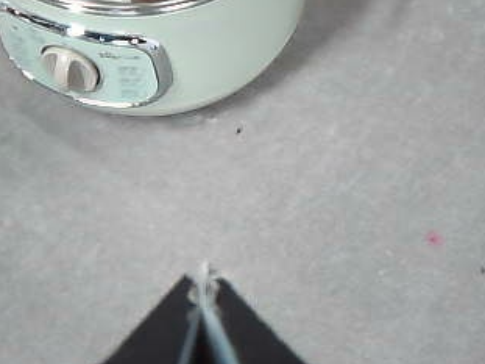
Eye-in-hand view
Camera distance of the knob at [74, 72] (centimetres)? Close to 44.6 centimetres.
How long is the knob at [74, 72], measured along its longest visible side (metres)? Looks like 0.040 metres.
